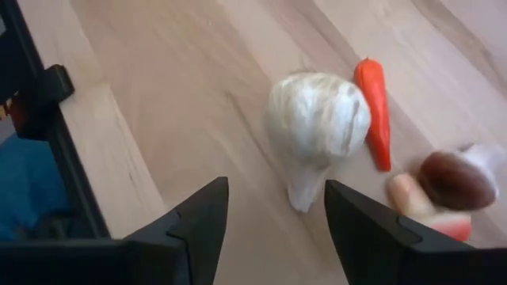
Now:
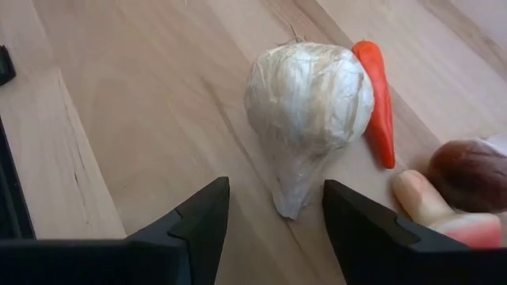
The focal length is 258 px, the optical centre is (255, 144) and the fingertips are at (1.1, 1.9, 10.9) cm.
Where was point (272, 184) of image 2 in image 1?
[287, 182]
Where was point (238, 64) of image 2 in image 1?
[256, 77]
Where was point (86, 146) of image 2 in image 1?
[136, 152]
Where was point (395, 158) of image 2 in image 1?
[391, 163]
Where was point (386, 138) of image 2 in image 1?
[384, 146]
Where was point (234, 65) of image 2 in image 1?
[253, 78]
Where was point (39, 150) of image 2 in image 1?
[100, 154]
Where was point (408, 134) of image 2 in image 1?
[404, 139]
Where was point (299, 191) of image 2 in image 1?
[309, 193]
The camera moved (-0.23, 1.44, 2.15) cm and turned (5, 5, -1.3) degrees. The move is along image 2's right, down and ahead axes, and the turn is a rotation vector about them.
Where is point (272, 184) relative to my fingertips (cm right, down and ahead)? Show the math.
Match in image 1: (287, 182)
Lens distortion: small
With the camera's turn undone = (287, 182) rotated by (-5, -5, 1.3) degrees = (264, 206)
Parallax in y = 206 − 184 = 22 px
Pixels from centre = 206 − 144 = 62 px
Depth = (focal length × move down − pixels from centre × move ahead) / parallax = (258 × 1.44 − 62 × 2.15) / 22 = (371.52 − 133.3) / 22 = 238.22 / 22 = 10.8 cm
Right of the camera = (x − centre x) × depth / focal length = (272 − 255) × 10.8 / 258 = 0.7 cm
Down from the camera = (y − centre y) × depth / focal length = (184 − 144) × 10.8 / 258 = 1.7 cm
From the fingertips = (right, down, depth) − fingertips = (0.7, 1.7, 10.8) − (1.1, 1.9, 10.9) = (-0.4, -0.2, -0.1) cm
Between the fingers? yes
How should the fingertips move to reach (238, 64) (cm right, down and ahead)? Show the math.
Match in image 1: (256, 77)
Lens distortion: small
With the camera's turn undone = (256, 77) rotated by (-5, -5, 1.3) degrees = (235, 100)
Parallax in y = 100 − 64 = 36 px
Pixels from centre = 100 − 144 = -44 px
Depth = (focal length × move down − pixels from centre × move ahead) / parallax = (258 × 1.44 − (-44) × 2.15) / 36 = (371.52 − (-94.6)) / 36 = 466.12 / 36 = 12.9 cm
Right of the camera = (x − centre x) × depth / focal length = (238 − 255) × 12.9 / 258 = -0.9 cm
Down from the camera = (y − centre y) × depth / focal length = (64 − 144) × 12.9 / 258 = -4.0 cm
From the fingertips = (right, down, depth) − fingertips = (-0.9, -4.0, 12.9) − (1.1, 1.9, 10.9) = (-2.0, -5.9, 2.0) cm
Between the fingers? no
